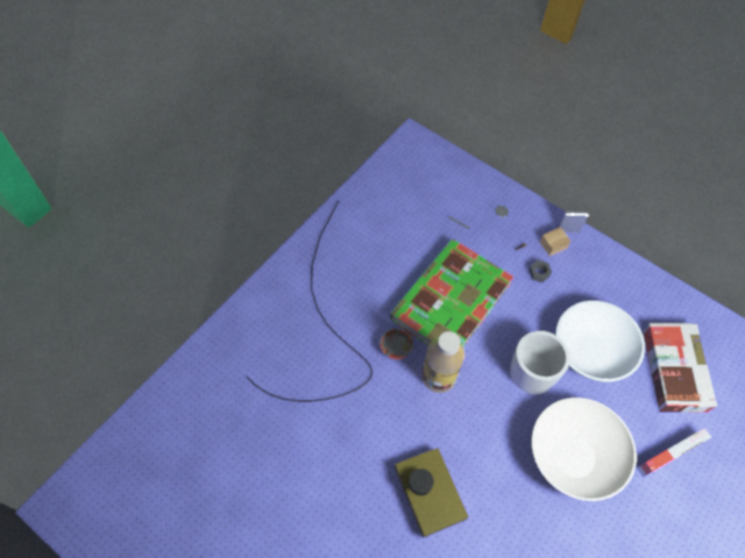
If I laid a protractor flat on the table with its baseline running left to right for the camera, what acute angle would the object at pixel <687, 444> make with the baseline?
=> 28°
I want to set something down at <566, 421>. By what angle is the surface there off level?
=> 44°
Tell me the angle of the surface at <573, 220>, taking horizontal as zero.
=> 88°
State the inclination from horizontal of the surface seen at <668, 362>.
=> 0°
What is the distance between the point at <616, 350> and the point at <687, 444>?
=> 17.6cm
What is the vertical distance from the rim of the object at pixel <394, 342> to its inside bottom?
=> 1.4cm
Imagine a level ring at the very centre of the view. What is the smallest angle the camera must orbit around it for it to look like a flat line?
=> 61°
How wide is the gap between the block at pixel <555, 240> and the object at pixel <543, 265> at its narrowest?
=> 2.4cm
